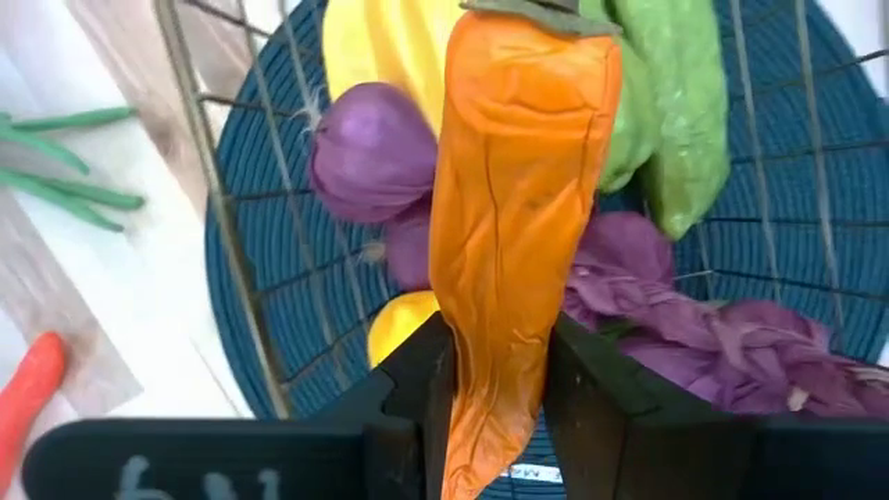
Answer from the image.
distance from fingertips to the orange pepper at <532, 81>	6.1 centimetres
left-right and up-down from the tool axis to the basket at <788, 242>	right 17.4 centimetres, then down 2.4 centimetres
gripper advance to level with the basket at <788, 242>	13.4 centimetres
